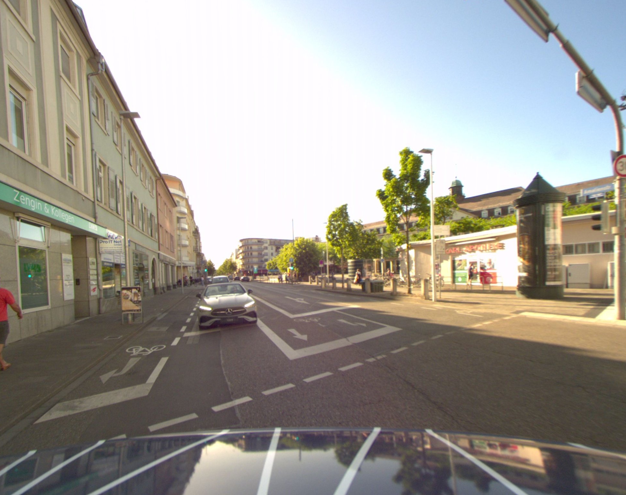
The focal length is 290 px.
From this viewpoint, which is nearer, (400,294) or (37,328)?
(37,328)

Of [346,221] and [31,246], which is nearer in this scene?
[31,246]

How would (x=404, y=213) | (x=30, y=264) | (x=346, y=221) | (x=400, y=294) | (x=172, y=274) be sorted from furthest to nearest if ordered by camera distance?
1. (x=172, y=274)
2. (x=346, y=221)
3. (x=404, y=213)
4. (x=400, y=294)
5. (x=30, y=264)

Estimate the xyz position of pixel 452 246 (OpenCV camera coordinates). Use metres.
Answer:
(11.57, 0.13, 26.82)

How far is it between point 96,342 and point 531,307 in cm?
1430

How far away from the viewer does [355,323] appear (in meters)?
9.08

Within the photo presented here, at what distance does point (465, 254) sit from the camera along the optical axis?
25.7m

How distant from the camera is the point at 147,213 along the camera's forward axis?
22097mm

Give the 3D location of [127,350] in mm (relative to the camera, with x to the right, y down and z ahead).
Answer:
(-4528, 2484, 6382)

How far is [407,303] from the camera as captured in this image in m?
14.2

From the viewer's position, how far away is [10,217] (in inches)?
259

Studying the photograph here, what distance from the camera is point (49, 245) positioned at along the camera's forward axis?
8.15 meters

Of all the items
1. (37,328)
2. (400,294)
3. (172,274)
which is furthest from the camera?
(172,274)

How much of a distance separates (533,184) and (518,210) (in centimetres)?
117

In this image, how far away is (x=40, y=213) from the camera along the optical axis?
7.14 metres

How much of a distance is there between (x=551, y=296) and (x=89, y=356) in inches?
653

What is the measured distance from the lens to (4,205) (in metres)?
5.83

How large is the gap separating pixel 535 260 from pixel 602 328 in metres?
6.30

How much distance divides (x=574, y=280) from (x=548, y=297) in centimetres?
623

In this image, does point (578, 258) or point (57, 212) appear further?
point (578, 258)

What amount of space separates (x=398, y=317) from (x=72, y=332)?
10568 millimetres

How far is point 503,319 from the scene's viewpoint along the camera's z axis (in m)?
9.38

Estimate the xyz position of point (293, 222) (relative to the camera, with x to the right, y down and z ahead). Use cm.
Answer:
(-391, -401, 5158)
